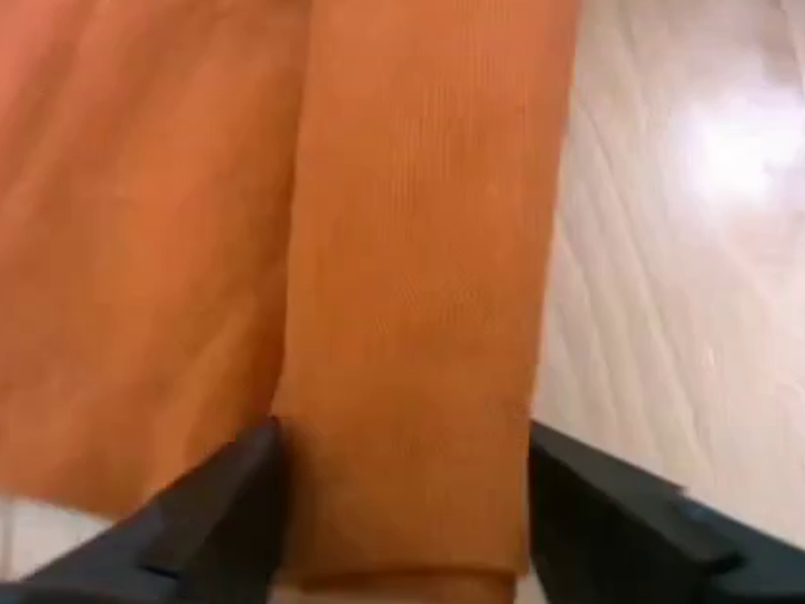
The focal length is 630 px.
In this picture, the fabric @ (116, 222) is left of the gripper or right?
left
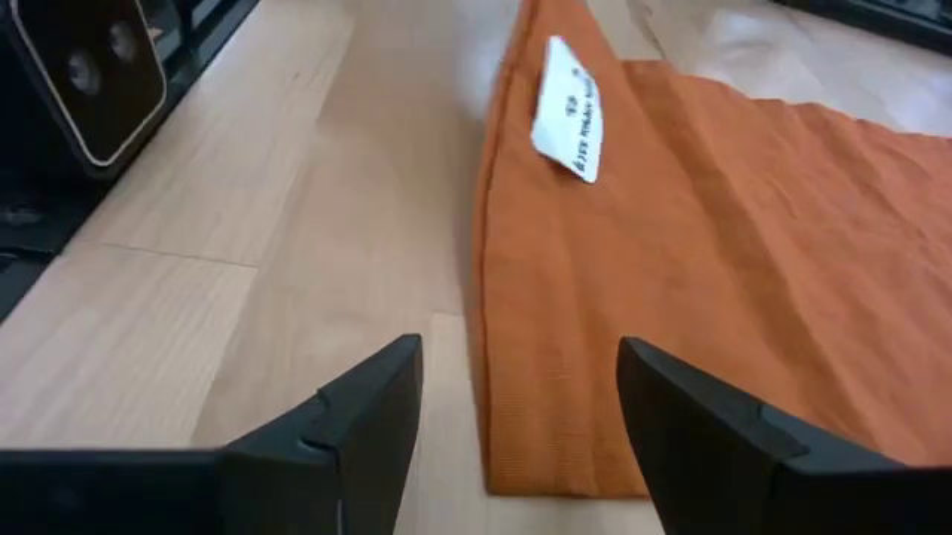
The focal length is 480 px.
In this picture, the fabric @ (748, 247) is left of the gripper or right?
right
